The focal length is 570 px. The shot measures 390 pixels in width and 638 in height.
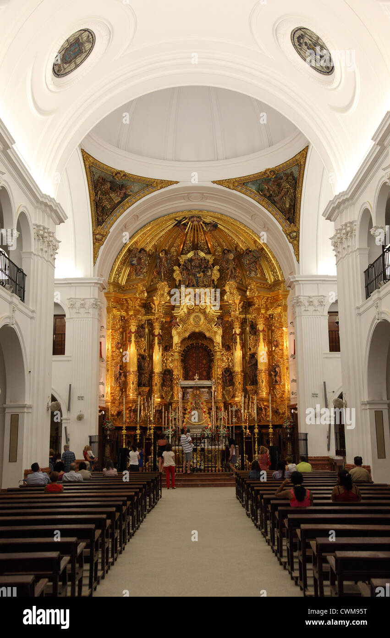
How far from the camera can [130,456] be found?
16688 millimetres

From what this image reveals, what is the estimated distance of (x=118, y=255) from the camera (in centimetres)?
2433

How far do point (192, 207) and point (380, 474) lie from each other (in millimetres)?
14538

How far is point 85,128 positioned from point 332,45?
6925 millimetres

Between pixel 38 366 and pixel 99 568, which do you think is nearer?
pixel 99 568

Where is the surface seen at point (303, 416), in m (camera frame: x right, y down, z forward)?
(3.97, 3.55, 20.92)

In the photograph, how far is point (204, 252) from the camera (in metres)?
26.9

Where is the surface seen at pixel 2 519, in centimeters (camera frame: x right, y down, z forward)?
(-204, 211, 604)

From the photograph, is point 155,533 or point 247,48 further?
point 247,48

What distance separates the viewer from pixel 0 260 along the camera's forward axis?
12.3 metres

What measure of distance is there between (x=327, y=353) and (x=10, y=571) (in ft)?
59.6

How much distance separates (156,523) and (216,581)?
186 inches

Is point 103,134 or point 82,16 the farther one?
point 103,134

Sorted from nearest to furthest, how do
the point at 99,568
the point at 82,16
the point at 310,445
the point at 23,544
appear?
1. the point at 23,544
2. the point at 99,568
3. the point at 82,16
4. the point at 310,445

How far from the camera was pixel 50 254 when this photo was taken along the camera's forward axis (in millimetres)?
15266

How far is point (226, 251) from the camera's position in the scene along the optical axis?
87.2 feet

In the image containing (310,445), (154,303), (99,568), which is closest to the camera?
(99,568)

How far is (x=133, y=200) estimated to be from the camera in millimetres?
22422

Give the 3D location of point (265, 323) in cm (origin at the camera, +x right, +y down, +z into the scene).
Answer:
(314, 19, 2559)

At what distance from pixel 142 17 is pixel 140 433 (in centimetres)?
1588

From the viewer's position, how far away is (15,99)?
12680 millimetres

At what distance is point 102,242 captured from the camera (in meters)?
22.1

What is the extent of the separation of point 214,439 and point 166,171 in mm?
10474
